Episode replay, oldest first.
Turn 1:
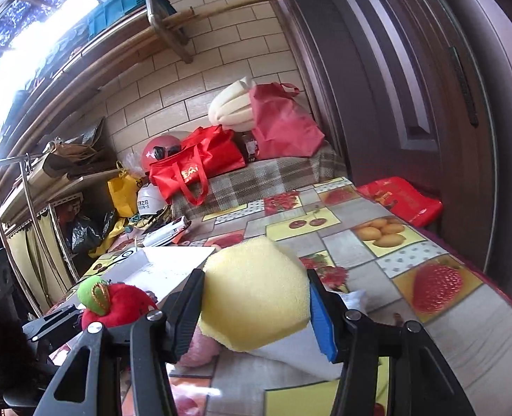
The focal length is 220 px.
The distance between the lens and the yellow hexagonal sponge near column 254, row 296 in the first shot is 4 inches.
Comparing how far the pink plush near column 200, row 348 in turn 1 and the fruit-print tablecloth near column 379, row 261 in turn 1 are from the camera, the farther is the fruit-print tablecloth.
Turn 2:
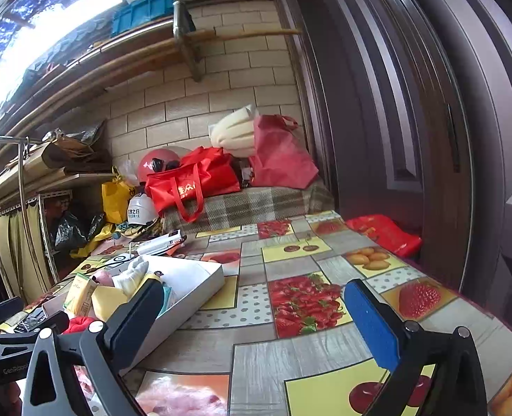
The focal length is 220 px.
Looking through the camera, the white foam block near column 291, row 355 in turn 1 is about 6 inches away.
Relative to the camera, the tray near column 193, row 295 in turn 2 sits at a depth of 12 inches.
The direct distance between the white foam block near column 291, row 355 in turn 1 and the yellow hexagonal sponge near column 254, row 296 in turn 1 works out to 4 inches.
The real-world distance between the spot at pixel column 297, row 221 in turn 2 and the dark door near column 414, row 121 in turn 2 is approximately 21 inches.
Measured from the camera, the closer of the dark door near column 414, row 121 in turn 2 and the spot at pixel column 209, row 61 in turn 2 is the dark door near column 414, row 121 in turn 2.
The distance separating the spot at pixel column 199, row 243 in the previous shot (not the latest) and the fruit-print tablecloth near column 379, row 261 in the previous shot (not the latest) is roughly 17 inches.
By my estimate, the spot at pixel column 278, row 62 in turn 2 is 45 inches from the camera.
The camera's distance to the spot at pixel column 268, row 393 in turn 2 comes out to 6 inches.
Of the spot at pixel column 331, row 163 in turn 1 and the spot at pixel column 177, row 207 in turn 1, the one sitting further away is the spot at pixel column 177, row 207 in turn 1.
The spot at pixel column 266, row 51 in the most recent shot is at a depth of 44 inches.
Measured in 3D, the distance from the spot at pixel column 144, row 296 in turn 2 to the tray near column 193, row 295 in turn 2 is 9 inches.
